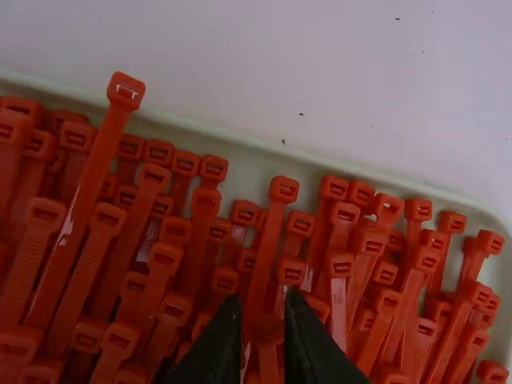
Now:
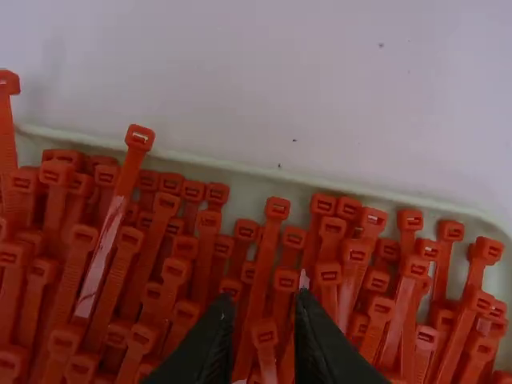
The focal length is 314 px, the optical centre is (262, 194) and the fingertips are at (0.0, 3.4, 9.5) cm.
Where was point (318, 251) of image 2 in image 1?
[327, 240]
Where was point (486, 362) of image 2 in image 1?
[478, 354]
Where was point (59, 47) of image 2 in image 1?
out of view
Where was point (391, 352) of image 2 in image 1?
[393, 347]
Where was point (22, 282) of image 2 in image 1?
out of view
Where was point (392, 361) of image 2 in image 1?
[393, 356]
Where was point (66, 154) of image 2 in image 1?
[19, 104]
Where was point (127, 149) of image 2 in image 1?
[108, 104]
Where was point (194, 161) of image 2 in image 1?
[190, 127]
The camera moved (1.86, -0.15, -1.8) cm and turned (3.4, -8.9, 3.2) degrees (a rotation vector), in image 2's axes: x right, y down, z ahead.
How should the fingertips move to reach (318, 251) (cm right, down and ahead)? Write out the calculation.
Same point in image 1: (327, 240)
Lens distortion: small
Without the rotation = (327, 240) rotated by (-3.4, 8.9, -3.2) degrees = (384, 257)
Parallax in x = 384 - 318 = 66 px
Pixels from centre = 384 - 262 = 122 px
Depth = (focal length * move right - pixels from centre * move ahead) / parallax = (314 * 1.86 - 122 * (-1.8)) / 66 = (584.04 - (-219.6)) / 66 = 803.64 / 66 = 12.2 cm
Right of the camera = (x - centre x) * depth / focal length = (318 - 262) * 12.2 / 314 = 2.2 cm
Down from the camera = (y - centre y) * depth / focal length = (251 - 194) * 12.2 / 314 = 2.2 cm
From the fingertips = (right, down, depth) - fingertips = (2.2, 2.2, 12.2) - (0.0, 3.4, 9.5) = (2.2, -1.2, 2.7) cm
Is that point where the fingertips would close? no
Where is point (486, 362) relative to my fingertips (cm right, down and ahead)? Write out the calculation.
Same point in image 1: (478, 354)
Lens distortion: small
Without the rotation = (478, 354) rotated by (-3.4, 8.9, -3.2) degrees = (580, 387)
Parallax in x = 580 - 486 = 94 px
Pixels from centre = 580 - 262 = 318 px
Depth = (focal length * move right - pixels from centre * move ahead) / parallax = (314 * 1.86 - 318 * (-1.8)) / 94 = (584.04 - (-572.4)) / 94 = 1156.44 / 94 = 12.3 cm
Right of the camera ~ 8.9 cm
Down from the camera ~ 6.7 cm
From the fingertips = (right, down, depth) - fingertips = (8.9, 6.7, 12.3) - (0.0, 3.4, 9.5) = (8.9, 3.3, 2.8) cm
Is that point where the fingertips would close? no
